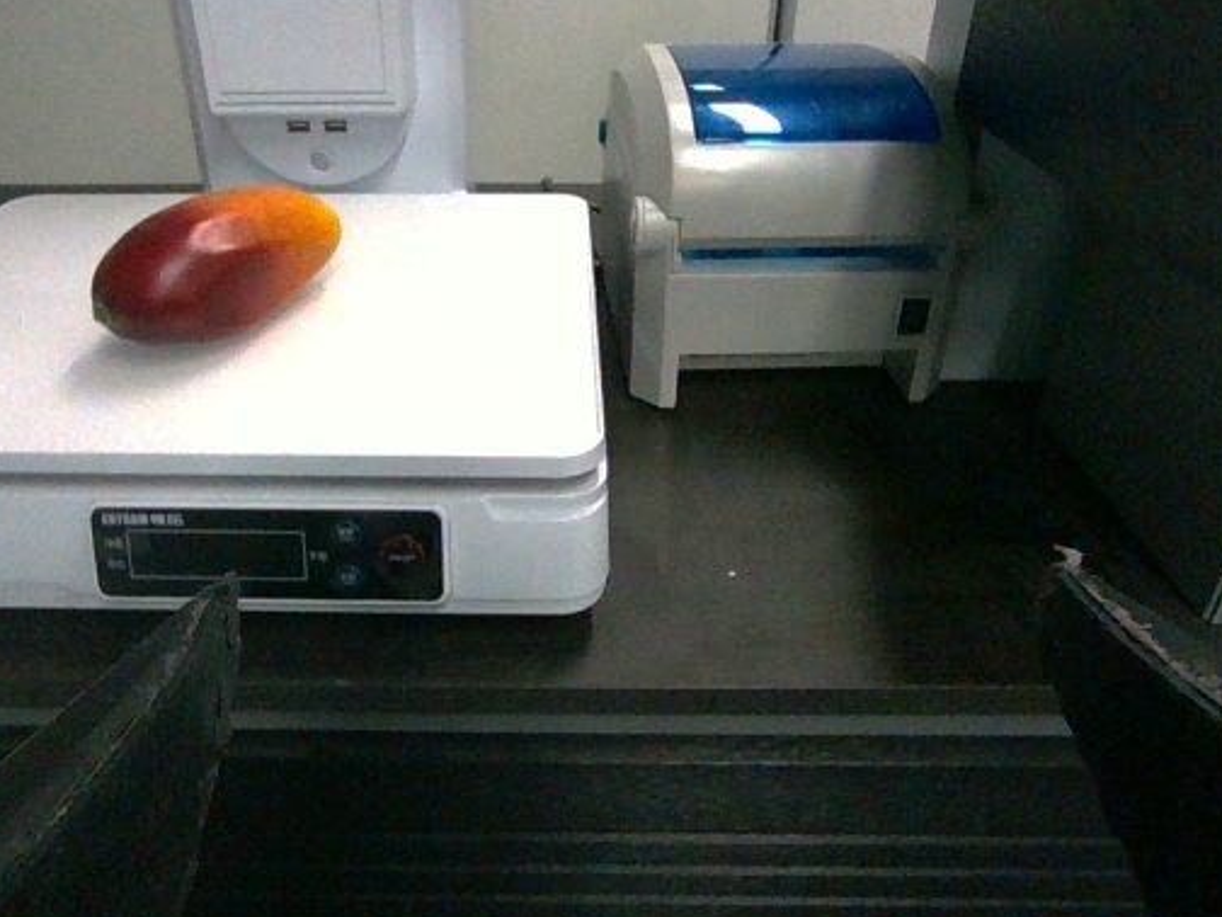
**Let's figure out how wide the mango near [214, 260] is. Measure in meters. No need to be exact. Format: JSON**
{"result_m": 0.06}

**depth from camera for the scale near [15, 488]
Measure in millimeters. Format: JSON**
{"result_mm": 362}

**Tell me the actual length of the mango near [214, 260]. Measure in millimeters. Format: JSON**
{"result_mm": 112}

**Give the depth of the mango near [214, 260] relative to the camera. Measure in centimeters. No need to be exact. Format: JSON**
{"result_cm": 40}

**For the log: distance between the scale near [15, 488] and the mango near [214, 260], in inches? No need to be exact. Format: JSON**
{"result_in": 4}

